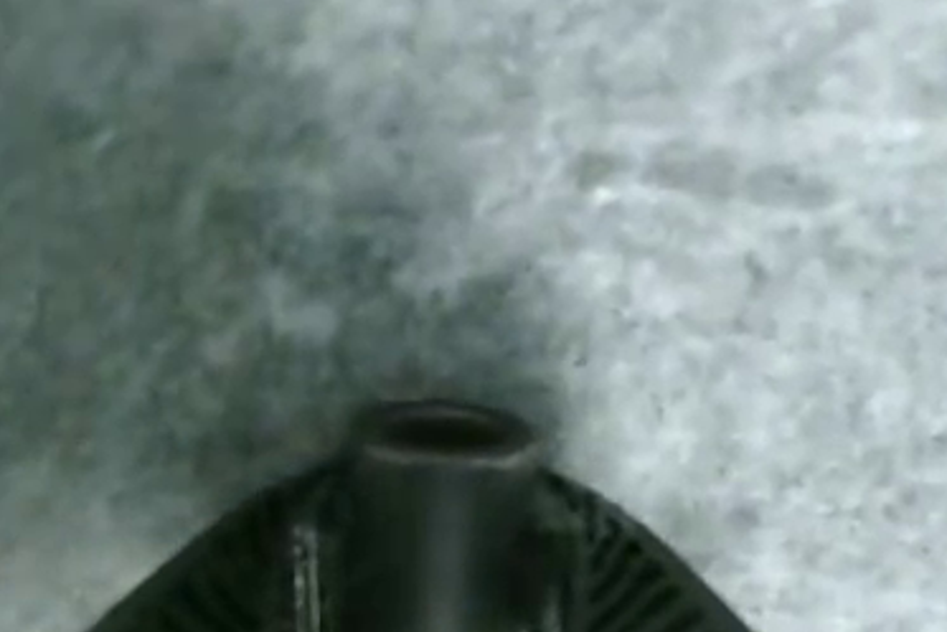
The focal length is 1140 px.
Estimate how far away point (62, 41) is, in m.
0.11
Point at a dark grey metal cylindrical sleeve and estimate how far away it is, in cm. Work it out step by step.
Location: (443, 475)
Opposite edges: (342, 592), (522, 607)
Size in the image = sqrt((522 - 342)**2 + (607 - 592)**2) = 181 px
Physical size ~ 1.7 cm
Depth = focal length * physical size / size in the image = 1140 * 1.7 / 181 = 10.7 cm
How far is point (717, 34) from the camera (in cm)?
11.6
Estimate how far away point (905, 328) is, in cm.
12.0
